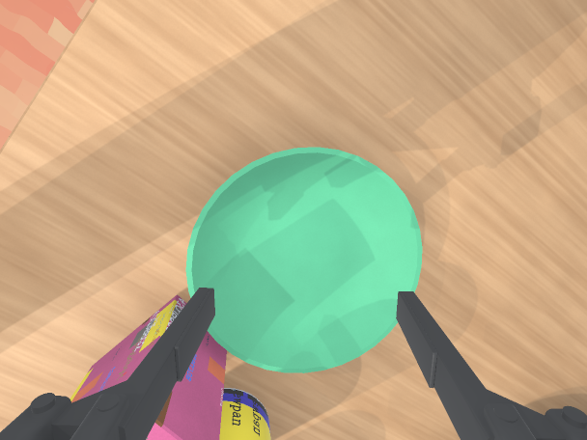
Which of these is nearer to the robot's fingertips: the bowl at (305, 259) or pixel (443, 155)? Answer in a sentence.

Of the bowl at (305, 259) and pixel (443, 155), the one closer to the gripper's fingertips is the bowl at (305, 259).

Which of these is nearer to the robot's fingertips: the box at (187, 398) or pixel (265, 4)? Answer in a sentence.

Of the box and pixel (265, 4), the one closer to the gripper's fingertips is the box.

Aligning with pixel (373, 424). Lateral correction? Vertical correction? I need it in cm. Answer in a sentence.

Lining the jaws up with pixel (373, 424) requires a translation of 5.2 cm right and 14.7 cm down.

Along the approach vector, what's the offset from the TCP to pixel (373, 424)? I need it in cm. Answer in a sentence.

The along-axis distance from the fingertips to pixel (373, 424) works out to 8.5 cm.

